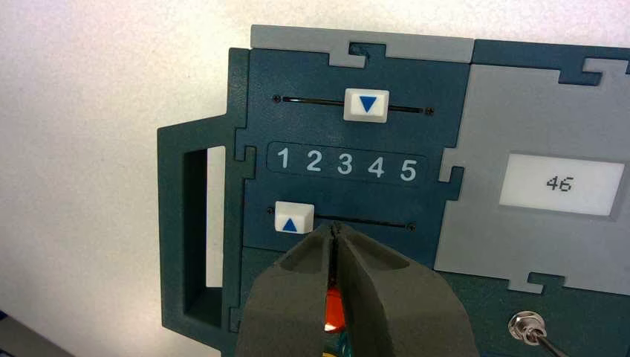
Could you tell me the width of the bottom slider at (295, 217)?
0.019 meters
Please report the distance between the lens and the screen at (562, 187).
0.144 meters
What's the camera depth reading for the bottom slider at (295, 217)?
0.149 meters
